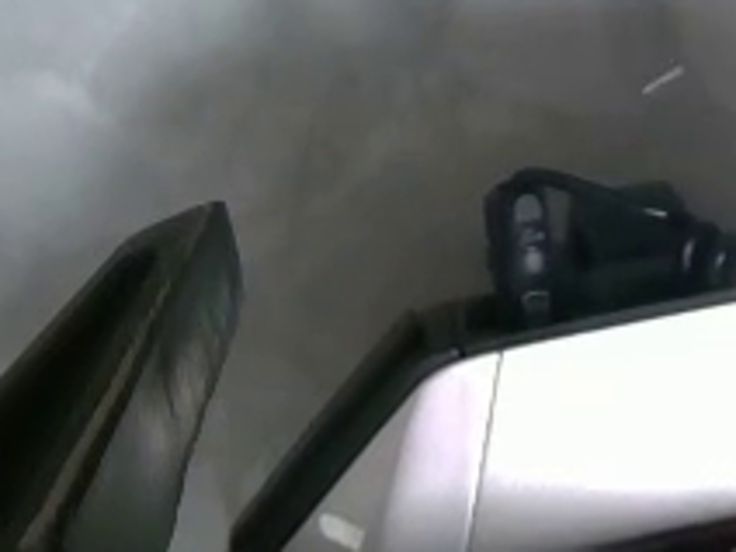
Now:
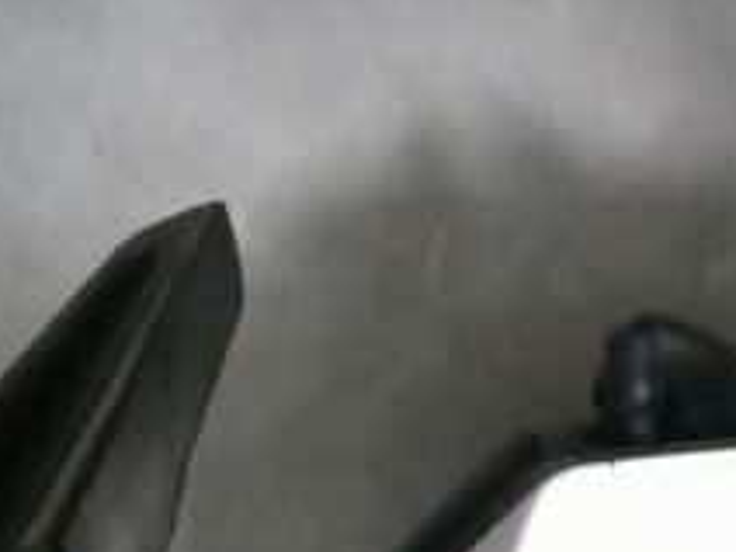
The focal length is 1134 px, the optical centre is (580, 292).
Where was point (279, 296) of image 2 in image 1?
[138, 170]
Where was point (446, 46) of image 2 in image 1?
out of view
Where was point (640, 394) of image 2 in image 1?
[532, 264]
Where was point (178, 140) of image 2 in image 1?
out of view
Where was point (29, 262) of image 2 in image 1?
out of view
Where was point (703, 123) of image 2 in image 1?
out of view
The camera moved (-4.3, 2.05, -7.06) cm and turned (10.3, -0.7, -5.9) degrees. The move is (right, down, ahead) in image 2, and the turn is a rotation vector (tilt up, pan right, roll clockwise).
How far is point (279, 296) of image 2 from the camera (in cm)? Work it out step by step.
Same point in image 1: (138, 170)
Lens distortion: small
Without the rotation = (138, 170) rotated by (-10.3, 0.7, 5.9) degrees = (161, 331)
Disparity in x = 161 - 279 = -118 px
Pixels from centre = 161 - 580 = -419 px
Depth = (focal length * move right - pixels from centre * move ahead) / disparity = (1134 * (-4.3) - (-419) * (-7.06)) / (-118) = (-4876.2 - 2958.14) / (-118) = -7834.34 / (-118) = 66.4 cm
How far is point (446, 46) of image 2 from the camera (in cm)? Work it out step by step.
Same point in image 1: out of view, so can't triangulate
Depth by eye ≈ 66.7 cm
